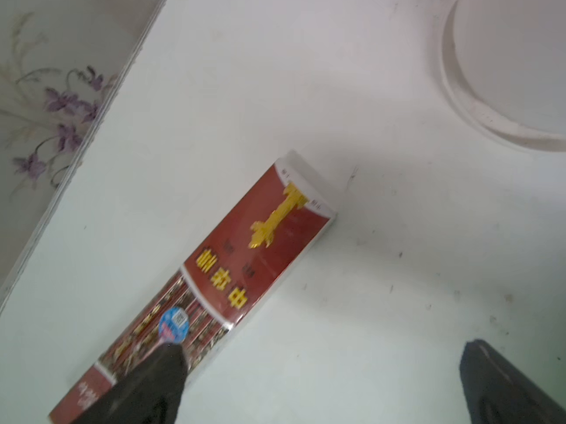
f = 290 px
**Question:** Of the point at (395, 11) and the point at (490, 167), which one is farther from the camera?
[A] the point at (490, 167) [B] the point at (395, 11)
**Answer:** [B]

**Question:** Depth of the point at (13, 5) from the viewer?
[A] 21.2 cm [B] 45.7 cm
**Answer:** [A]

**Question:** Measure how much further back the point at (188, 80) is relative to the point at (492, 97).
[A] 1.3 cm [B] 9.8 cm [C] 2.6 cm [D] 5.1 cm
**Answer:** [B]

**Question:** How far is the point at (103, 3) from where the picture was taken?
[A] 25.1 cm [B] 50.5 cm
**Answer:** [A]

